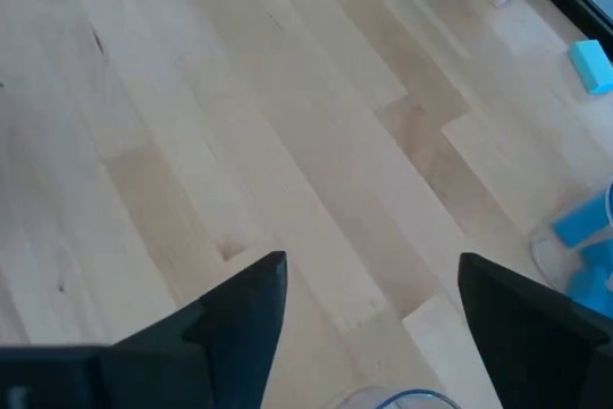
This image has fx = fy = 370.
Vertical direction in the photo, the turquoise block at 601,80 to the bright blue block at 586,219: down.
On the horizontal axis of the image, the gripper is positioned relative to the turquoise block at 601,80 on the left.
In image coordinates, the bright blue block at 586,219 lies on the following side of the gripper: right.
